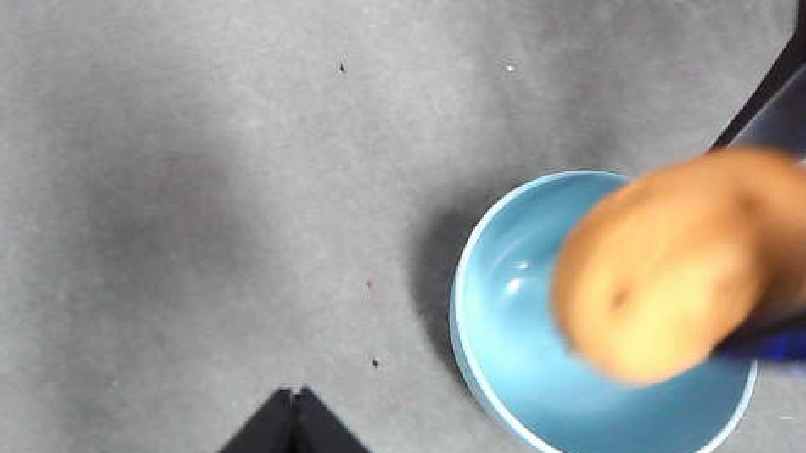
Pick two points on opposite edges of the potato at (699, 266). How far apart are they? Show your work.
True size ≈ 4.8 cm
Opposite edges: (646, 174), (734, 327)
Size in the image = √((734 − 646)² + (327 − 174)²) = 177 px
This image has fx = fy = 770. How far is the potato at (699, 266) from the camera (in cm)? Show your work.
Depth = focal length × true size / size in the image = 770 × 4.8 / 177 = 20.9 cm
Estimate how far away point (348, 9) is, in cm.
39.0
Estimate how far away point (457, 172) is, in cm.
37.0
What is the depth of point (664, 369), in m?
0.217
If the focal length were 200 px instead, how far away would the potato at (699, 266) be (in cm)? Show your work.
Depth = focal length × true size / size in the image = 200 × 4.8 / 177 = 5.4 cm
